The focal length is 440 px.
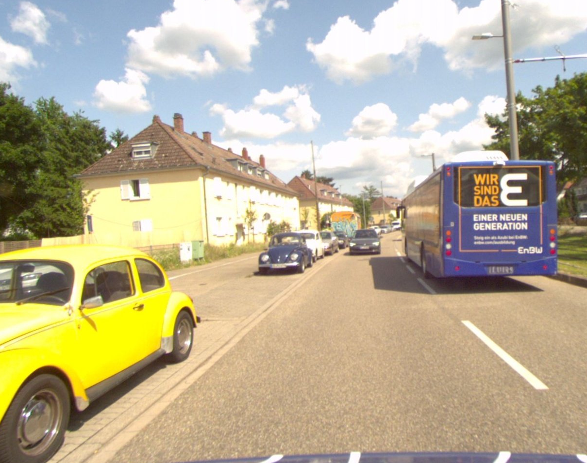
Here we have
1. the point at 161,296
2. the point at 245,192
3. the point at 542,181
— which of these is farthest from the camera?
the point at 245,192

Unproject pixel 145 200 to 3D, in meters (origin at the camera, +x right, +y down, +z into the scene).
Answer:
(-9.96, -2.13, 32.69)

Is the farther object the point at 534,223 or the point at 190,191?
the point at 190,191

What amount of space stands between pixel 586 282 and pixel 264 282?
8.99 metres

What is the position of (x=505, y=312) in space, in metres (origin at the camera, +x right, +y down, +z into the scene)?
(3.98, 1.52, 7.73)

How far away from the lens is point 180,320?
5.77 metres

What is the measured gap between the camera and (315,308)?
372 inches

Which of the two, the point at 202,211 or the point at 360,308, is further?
the point at 202,211

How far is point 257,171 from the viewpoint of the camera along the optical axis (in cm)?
4677

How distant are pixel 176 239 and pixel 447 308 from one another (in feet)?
71.3

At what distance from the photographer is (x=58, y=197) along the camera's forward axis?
50.0m

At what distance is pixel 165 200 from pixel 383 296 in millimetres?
24686

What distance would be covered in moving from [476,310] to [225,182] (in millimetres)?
29114

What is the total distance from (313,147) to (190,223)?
19.7 m

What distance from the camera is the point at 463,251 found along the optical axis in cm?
832

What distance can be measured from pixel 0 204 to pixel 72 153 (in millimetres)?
14033

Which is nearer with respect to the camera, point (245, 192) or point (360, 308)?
point (360, 308)

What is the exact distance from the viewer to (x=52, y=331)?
12.5 feet

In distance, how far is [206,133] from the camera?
137 feet

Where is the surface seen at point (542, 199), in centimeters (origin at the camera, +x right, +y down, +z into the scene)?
(544, -70, 891)

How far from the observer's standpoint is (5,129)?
110ft

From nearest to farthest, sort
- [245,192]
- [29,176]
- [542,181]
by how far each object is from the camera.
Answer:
1. [542,181]
2. [29,176]
3. [245,192]

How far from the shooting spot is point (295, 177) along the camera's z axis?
73050 mm
